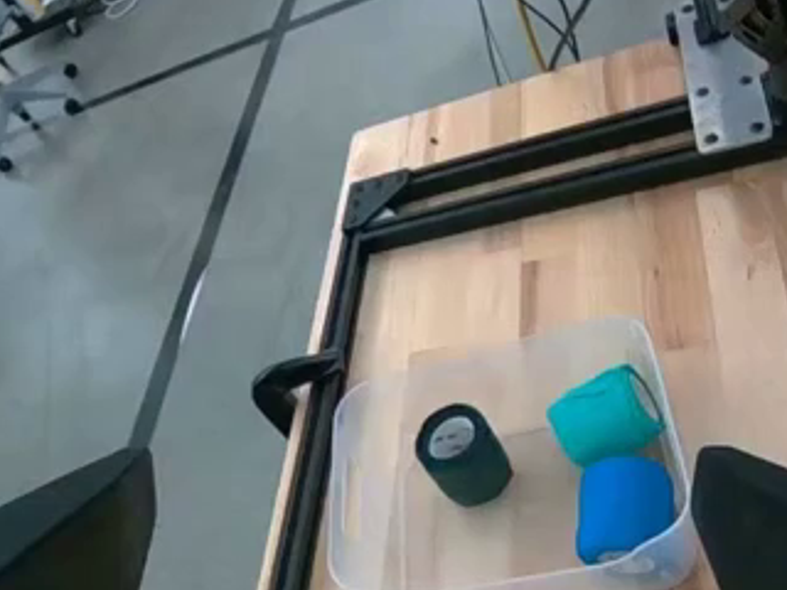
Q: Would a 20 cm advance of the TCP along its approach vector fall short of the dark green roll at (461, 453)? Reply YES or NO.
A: YES.
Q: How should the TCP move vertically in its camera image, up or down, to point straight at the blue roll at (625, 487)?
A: down
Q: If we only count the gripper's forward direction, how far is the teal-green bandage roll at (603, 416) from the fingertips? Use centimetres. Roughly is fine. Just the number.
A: 32
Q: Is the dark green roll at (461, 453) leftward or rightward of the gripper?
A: right
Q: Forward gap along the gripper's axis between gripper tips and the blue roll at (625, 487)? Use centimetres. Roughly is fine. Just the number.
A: 28
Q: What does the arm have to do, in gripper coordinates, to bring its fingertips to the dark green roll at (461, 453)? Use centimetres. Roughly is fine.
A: 5 to the right, 17 down, 32 forward
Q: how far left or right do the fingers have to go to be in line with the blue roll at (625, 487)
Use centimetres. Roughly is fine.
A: 13 to the right
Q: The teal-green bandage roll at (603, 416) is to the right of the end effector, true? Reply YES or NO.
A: YES.
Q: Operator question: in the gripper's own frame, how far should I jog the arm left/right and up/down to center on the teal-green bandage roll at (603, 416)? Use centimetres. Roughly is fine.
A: 13 to the right, 14 down
